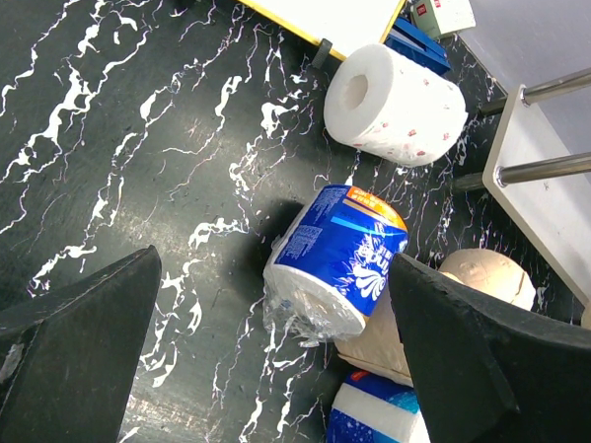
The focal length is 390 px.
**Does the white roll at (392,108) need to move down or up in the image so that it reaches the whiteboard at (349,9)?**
Up

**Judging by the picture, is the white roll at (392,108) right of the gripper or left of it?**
Right

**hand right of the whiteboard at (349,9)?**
No

